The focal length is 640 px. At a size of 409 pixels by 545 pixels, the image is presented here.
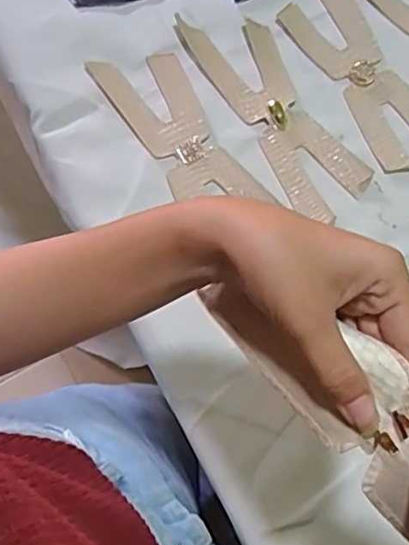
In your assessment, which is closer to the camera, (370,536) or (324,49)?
(370,536)

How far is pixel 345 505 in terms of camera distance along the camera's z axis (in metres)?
0.460

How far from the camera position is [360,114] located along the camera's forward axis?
55.3 cm

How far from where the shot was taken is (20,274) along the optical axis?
309 mm

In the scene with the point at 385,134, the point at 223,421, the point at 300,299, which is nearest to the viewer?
the point at 300,299

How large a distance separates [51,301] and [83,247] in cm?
3.0

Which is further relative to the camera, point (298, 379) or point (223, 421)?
point (223, 421)

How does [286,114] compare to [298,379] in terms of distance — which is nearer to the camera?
[298,379]

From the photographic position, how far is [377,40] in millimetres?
570

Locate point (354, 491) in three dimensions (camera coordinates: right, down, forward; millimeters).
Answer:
(109, 157, 462)

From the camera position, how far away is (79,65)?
57.2 centimetres

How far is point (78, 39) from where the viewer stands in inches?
22.91

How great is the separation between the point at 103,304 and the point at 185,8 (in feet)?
1.270

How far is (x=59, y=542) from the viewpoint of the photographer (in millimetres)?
223

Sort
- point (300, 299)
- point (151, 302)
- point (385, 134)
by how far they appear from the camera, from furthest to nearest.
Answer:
1. point (385, 134)
2. point (151, 302)
3. point (300, 299)

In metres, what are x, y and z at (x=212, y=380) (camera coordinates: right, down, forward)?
(0.007, 0.082, 0.496)

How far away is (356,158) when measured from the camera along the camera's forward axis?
1.778ft

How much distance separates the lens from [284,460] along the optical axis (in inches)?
18.75

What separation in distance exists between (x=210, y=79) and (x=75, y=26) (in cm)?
13.5

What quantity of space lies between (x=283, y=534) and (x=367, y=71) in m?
0.394

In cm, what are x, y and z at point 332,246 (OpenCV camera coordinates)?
(5.8, -1.2, 28.4)

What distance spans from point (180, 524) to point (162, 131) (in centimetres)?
32.2

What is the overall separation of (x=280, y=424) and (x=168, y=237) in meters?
0.243
